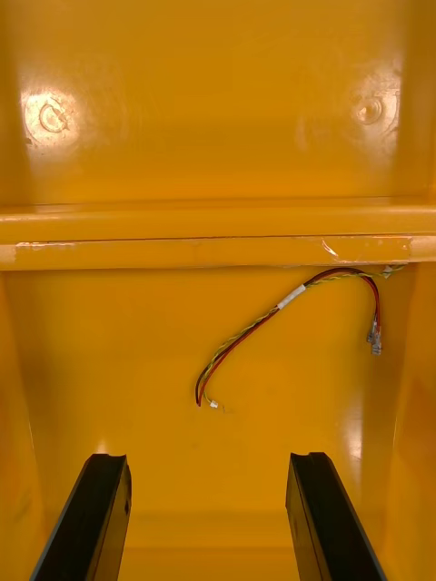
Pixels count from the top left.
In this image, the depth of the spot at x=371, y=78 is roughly 0.229 m.
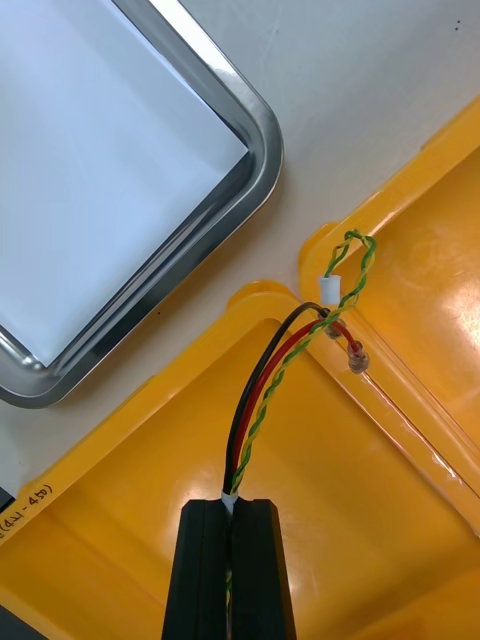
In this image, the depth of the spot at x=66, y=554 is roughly 0.330 m.
